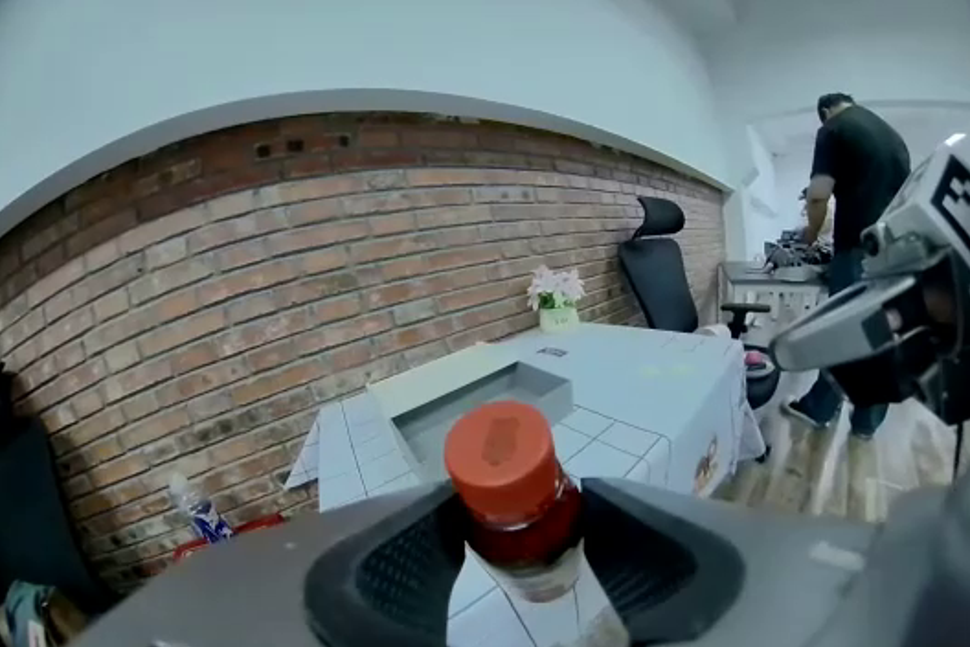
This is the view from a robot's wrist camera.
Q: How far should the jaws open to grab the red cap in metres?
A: 0.026 metres
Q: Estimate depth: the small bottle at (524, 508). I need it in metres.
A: 0.064 metres
